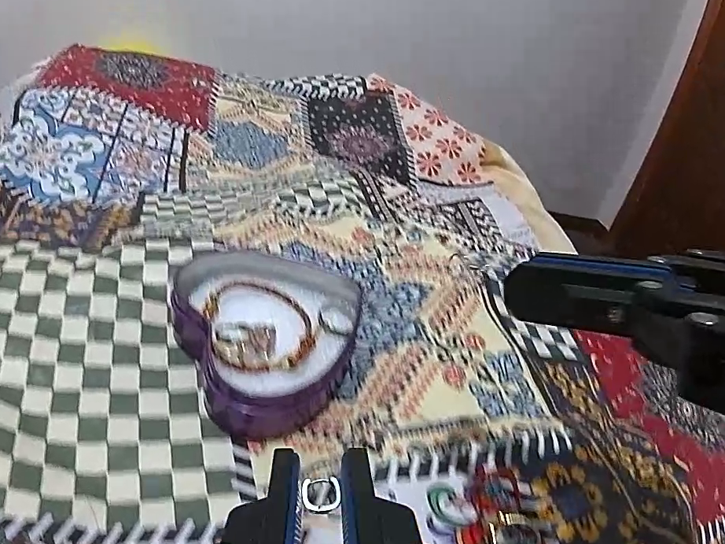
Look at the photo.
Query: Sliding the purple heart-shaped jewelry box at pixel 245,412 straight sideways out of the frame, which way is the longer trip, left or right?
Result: right
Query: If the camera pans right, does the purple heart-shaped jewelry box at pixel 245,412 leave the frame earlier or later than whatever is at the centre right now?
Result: earlier
